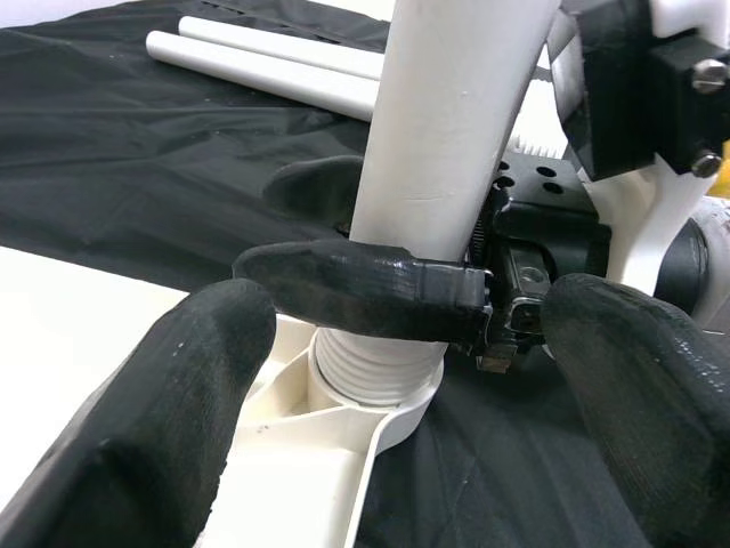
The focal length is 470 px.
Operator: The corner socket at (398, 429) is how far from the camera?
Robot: 17.8cm
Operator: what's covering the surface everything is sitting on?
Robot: a black cloth or sheet
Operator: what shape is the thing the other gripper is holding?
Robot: a long round cylinder
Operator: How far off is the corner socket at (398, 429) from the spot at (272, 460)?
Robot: 4.9cm
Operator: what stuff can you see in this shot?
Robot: white tubes, a cream plastic piece, robot grippers
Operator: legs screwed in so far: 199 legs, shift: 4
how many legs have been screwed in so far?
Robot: 199 legs
